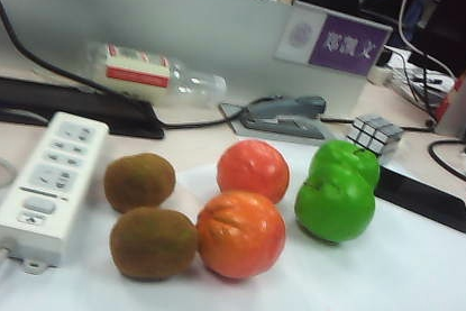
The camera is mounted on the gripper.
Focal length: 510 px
Query: For a person standing where the camera is and facing the same way, which hand, right or left, is farther from the kiwi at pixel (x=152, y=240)?
Result: right
Query: If a hook dragged the black phone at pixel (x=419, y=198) horizontally until it reached the nearer side edge of the picture, would it move right or left?
Result: right
Query: Turn the picture a full 360 degrees. Is the kiwi now to the right or left of the black phone?
Result: left
Query: To get the white power strip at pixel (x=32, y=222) centred in the shot as soon as possible, should the camera turn right or left?
Result: left
